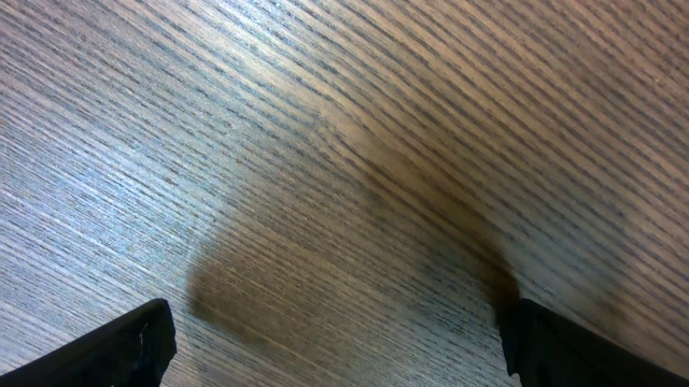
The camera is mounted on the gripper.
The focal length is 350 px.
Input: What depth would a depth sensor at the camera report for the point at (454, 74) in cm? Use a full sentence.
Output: The range from the camera to the point at (454, 74) is 8.5 cm.
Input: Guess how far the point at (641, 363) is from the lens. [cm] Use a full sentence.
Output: The photo places the point at (641, 363) at a depth of 6.1 cm.
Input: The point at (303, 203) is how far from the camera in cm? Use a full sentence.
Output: In camera coordinates, the point at (303, 203) has a depth of 9.4 cm.
